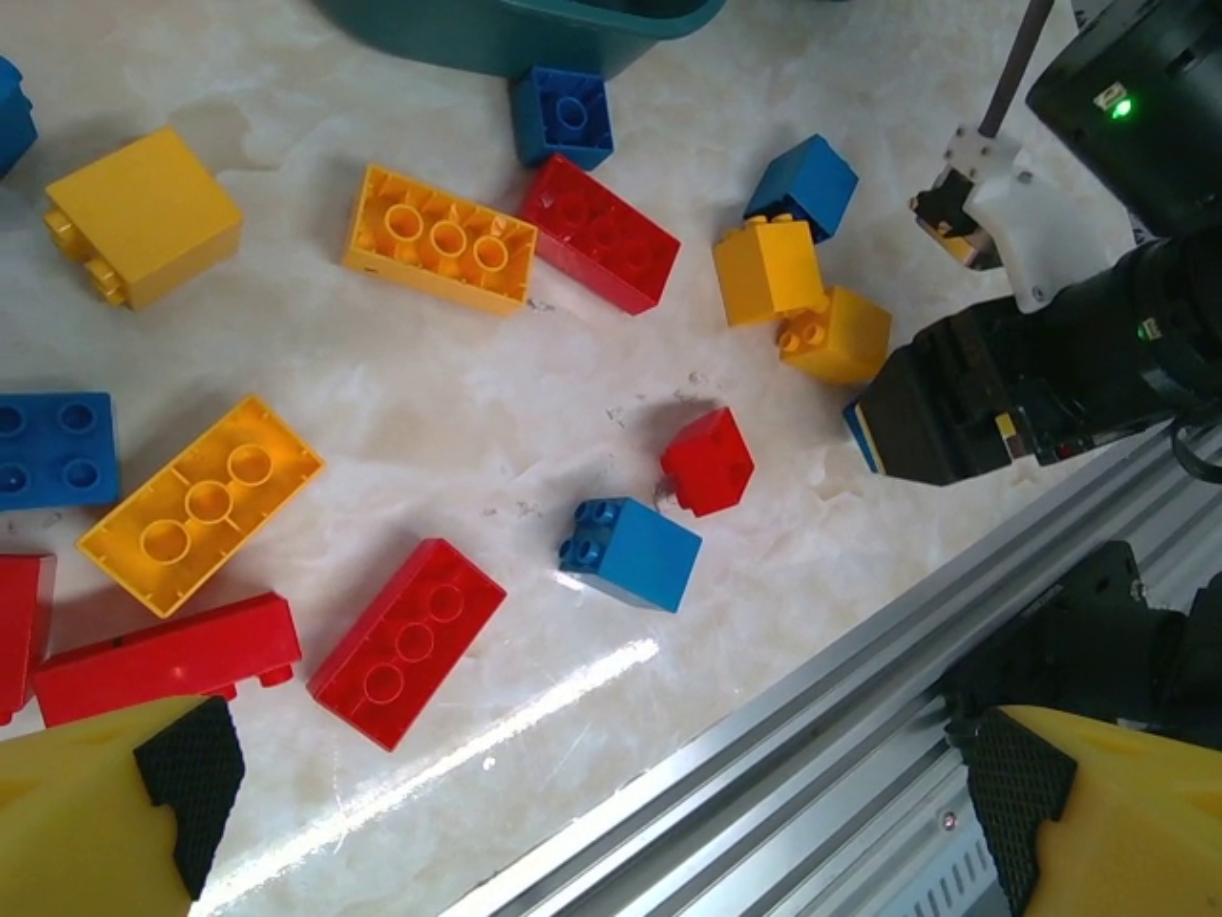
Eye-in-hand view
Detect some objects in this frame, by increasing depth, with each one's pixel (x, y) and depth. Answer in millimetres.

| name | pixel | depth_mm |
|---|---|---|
| blue toy brick | [56, 449] | 206 |
| yellow toy brick | [144, 218] | 210 |
| red toy brick | [212, 652] | 211 |
| yellow toy brick | [193, 514] | 218 |
| red toy brick | [422, 621] | 249 |
| yellow toy brick | [407, 232] | 263 |
| blue toy brick | [623, 549] | 277 |
| red toy brick | [587, 232] | 294 |
| blue toy brick | [566, 113] | 297 |
| red toy brick | [711, 465] | 299 |
| yellow toy brick | [766, 270] | 323 |
| blue toy brick | [810, 182] | 340 |
| yellow toy brick | [844, 341] | 344 |

